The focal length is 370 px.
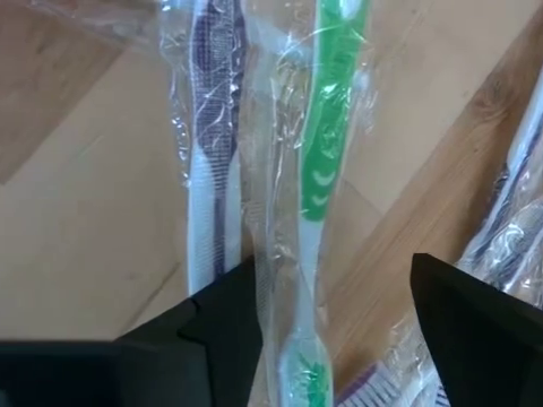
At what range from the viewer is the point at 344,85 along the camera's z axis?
93 mm

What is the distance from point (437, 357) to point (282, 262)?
4.5 cm

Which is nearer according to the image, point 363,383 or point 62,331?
point 62,331

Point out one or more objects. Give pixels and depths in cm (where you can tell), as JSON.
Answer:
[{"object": "green toothbrush", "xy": [320, 158], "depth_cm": 9.4}, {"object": "clear wrapper", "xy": [264, 282]}]

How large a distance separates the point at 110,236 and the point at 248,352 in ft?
0.133

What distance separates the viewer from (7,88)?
76 millimetres

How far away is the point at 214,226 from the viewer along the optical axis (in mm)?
90

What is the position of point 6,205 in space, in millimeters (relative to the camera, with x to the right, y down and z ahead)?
(-53, 0, 79)

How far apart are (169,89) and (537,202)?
12.5 cm

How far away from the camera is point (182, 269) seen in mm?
91

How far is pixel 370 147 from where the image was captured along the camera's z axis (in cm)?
9.9

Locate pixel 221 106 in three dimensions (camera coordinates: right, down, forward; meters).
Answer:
(-0.011, -0.022, 0.087)

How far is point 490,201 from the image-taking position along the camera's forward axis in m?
0.114

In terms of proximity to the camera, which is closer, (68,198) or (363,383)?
(68,198)

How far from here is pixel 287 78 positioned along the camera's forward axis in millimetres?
91

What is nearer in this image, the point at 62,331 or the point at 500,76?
the point at 62,331

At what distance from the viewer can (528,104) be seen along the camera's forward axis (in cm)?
11.2

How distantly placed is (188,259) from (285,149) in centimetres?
3.6
